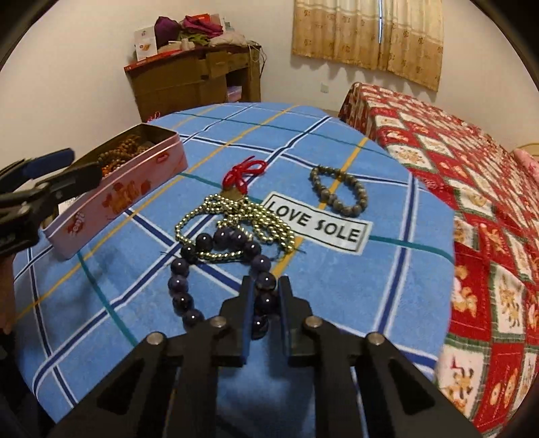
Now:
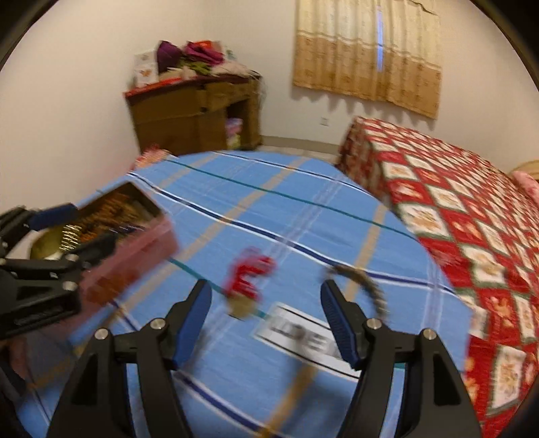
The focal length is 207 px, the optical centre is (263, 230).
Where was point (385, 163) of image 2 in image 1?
[376, 116]
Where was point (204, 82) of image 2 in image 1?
[204, 51]
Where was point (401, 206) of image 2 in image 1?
[389, 145]
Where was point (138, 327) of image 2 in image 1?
[146, 222]
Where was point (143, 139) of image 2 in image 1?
[145, 109]
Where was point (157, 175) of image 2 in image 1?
[164, 123]
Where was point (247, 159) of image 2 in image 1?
[246, 107]
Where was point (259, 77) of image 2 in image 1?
[259, 47]
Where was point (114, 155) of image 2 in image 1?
[116, 126]
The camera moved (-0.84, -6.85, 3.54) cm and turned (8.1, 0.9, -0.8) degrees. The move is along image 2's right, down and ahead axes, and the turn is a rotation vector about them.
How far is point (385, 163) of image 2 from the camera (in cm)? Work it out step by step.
Match in image 1: (376, 116)
Lens distortion: too large to triangulate
Estimated depth: about 43.6 cm
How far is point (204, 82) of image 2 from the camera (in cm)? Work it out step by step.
Match in image 1: (204, 51)
Lens distortion: too large to triangulate
Estimated depth: about 88.3 cm
